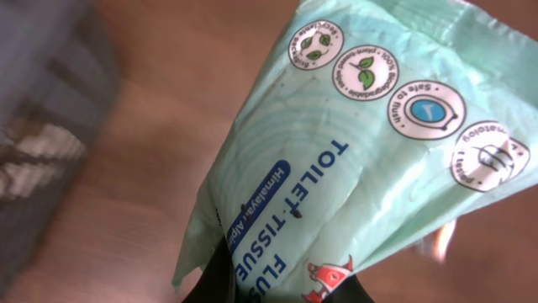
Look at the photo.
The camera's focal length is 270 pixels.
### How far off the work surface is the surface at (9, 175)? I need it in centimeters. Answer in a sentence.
Its height is 3.1 cm.

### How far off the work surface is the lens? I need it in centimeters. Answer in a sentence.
The camera is at 44.7 cm.

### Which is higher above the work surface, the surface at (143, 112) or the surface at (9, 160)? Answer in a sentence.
It's the surface at (9, 160).

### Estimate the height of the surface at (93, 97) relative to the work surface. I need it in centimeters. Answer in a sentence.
It's 2.3 cm up.

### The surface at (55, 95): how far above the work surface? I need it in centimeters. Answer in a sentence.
Its height is 2.9 cm.

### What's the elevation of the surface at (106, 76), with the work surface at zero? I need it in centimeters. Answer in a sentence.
It's 2.2 cm up.

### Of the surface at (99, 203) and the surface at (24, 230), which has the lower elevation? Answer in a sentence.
The surface at (99, 203) is lower.

